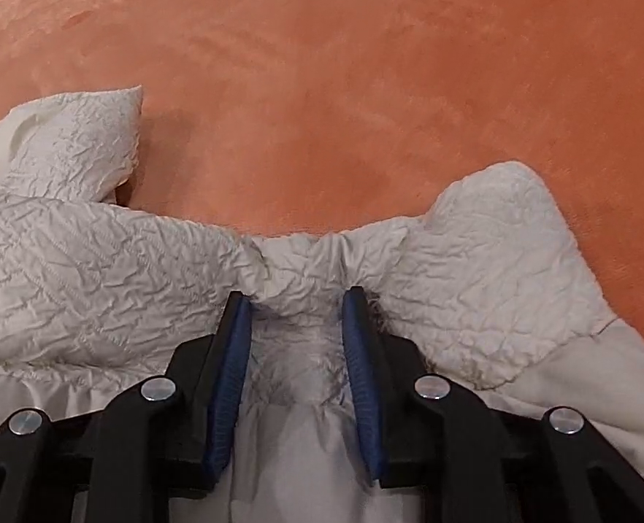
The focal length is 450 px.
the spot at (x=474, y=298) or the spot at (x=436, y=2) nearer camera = The spot at (x=474, y=298)
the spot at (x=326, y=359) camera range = 126 millimetres
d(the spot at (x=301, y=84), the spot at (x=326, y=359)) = 133 millimetres
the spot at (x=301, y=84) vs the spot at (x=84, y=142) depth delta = 45 millimetres
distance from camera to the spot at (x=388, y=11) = 220 millimetres
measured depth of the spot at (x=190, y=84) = 219 millimetres
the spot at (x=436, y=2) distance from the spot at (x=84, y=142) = 200 millimetres
